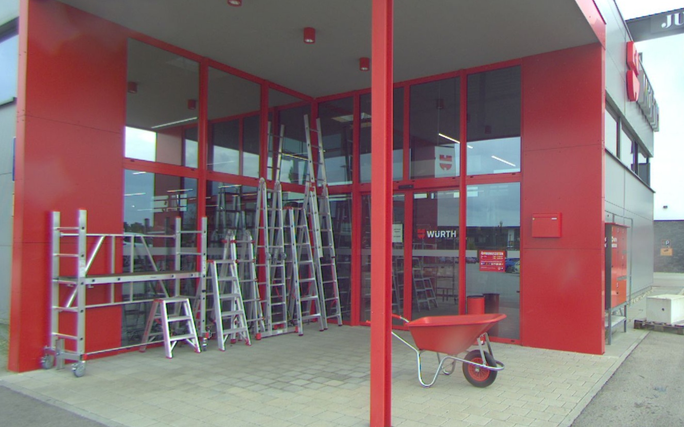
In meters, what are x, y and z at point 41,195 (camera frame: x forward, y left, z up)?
(6.11, 3.33, 0.19)

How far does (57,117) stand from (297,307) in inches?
155

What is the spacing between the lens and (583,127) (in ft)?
21.4

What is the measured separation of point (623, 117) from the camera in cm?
1217

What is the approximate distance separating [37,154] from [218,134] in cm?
754

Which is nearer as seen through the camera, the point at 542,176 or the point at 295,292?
the point at 542,176

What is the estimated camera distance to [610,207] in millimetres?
10548

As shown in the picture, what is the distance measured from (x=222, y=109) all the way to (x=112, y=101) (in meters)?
4.36

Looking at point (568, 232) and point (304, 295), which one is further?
point (304, 295)

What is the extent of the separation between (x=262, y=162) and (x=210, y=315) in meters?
2.52

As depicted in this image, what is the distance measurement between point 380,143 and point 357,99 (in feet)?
1.22

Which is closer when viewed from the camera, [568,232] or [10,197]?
[568,232]

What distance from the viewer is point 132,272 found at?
6.28 m

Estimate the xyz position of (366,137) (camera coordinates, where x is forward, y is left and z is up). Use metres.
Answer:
(4.00, -0.20, 0.57)

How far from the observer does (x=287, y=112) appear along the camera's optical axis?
11.0m

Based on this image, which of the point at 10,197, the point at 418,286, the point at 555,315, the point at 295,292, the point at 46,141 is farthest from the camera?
the point at 418,286

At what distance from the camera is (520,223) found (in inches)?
275

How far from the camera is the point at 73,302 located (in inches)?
225

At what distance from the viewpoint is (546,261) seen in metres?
6.72

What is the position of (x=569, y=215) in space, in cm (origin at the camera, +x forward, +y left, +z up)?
(655, -307, -2)

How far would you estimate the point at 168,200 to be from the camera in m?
12.4

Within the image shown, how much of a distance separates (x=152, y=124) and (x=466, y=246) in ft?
27.4

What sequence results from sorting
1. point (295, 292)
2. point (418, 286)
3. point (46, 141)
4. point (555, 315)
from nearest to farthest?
point (46, 141), point (555, 315), point (295, 292), point (418, 286)
